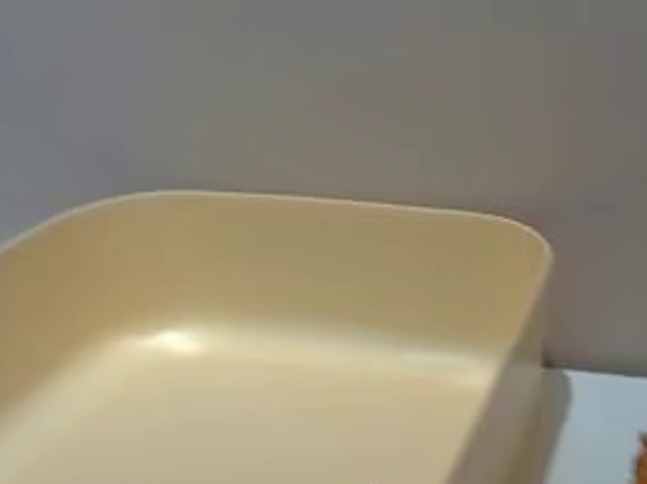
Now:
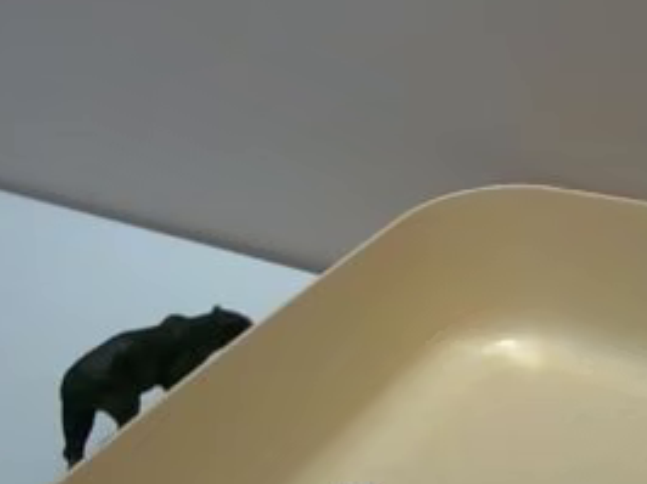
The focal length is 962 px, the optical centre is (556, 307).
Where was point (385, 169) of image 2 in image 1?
[43, 195]
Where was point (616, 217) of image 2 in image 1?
[255, 213]
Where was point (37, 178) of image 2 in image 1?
out of view
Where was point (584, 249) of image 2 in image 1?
[231, 244]
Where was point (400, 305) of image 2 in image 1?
[60, 301]
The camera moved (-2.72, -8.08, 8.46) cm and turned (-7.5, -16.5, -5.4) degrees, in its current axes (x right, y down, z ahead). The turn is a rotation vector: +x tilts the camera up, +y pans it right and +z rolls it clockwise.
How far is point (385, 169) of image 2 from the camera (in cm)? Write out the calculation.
Match in image 1: (43, 195)
Lens distortion: small
Corrected for the turn = (43, 195) rotated by (7.5, 16.5, 5.4) degrees = (368, 50)
Disparity in y = 50 − 169 = -119 px
Pixels from centre = 50 − 307 = -257 px
Depth = (focal length × move down − pixels from centre × move ahead) / disparity = (962 × (-8.08) − (-257) × 8.46) / (-119) = (-7772.96 − (-2174.22)) / (-119) = -5598.74 / (-119) = 47.0 cm
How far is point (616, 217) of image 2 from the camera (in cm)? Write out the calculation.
Match in image 1: (255, 213)
Lens distortion: small
Corrected for the turn = (255, 213) rotated by (7.5, 16.5, 5.4) degrees = (554, 75)
Disparity in y = 75 − 217 = -142 px
Pixels from centre = 75 − 307 = -232 px
Depth = (focal length × move down − pixels from centre × move ahead) / disparity = (962 × (-8.08) − (-232) × 8.46) / (-142) = (-7772.96 − (-1962.72)) / (-142) = -5810.24 / (-142) = 40.9 cm
